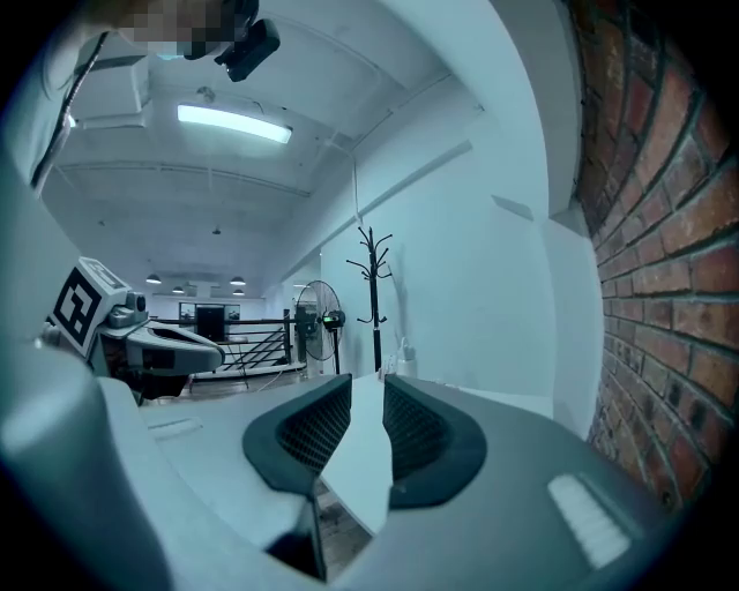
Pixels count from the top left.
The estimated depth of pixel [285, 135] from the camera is 51.4 in.
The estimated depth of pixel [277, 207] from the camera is 129.8 in.
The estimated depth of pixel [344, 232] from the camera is 79.8 in.
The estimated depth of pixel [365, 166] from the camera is 66.4 in.
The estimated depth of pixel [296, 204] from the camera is 130.5 in.
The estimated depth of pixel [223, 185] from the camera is 91.3 in.
